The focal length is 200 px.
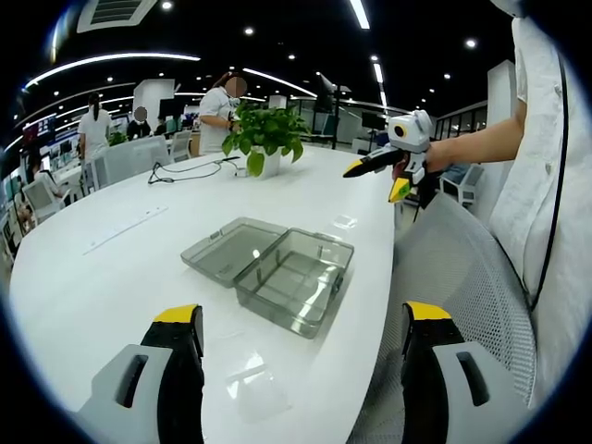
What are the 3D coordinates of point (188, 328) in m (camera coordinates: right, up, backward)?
(-0.052, -0.050, -0.069)

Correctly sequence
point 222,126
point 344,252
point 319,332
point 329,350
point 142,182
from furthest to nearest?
point 222,126, point 142,182, point 344,252, point 319,332, point 329,350

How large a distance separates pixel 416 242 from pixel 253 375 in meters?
0.347

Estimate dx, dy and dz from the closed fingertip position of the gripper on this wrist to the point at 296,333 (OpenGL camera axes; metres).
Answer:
(-0.008, -0.077, -0.093)

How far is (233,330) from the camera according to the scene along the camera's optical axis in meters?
0.200

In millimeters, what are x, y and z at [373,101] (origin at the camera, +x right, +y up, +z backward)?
(2199, 3604, -4751)

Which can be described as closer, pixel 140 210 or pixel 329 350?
pixel 329 350

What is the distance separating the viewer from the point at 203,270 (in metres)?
0.245

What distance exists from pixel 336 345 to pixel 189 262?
23.5 centimetres

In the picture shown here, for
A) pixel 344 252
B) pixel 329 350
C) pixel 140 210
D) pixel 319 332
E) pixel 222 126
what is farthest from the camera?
pixel 222 126

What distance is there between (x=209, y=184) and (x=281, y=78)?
17.406 ft

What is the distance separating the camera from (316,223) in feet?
1.507

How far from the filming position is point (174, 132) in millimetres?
2811

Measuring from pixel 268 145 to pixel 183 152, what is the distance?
253.3 cm

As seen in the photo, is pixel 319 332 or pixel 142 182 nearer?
pixel 319 332

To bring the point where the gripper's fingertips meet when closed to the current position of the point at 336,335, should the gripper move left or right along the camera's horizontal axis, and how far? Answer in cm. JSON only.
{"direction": "right", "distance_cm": 4.1}

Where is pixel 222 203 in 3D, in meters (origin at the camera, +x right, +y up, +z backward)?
(-0.218, 0.052, -0.517)

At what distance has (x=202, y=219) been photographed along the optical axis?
426 millimetres

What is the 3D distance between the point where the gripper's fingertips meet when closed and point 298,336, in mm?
120

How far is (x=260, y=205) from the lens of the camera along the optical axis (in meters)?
0.521

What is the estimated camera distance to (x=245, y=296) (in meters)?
0.215

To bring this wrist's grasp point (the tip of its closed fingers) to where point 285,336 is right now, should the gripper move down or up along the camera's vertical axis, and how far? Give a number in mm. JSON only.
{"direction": "down", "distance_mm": 79}

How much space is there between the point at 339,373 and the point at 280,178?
69.8 centimetres

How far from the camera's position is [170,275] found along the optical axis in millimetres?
259

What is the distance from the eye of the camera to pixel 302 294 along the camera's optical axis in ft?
0.872

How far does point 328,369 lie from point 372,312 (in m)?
0.108

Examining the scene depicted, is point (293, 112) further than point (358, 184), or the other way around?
point (358, 184)
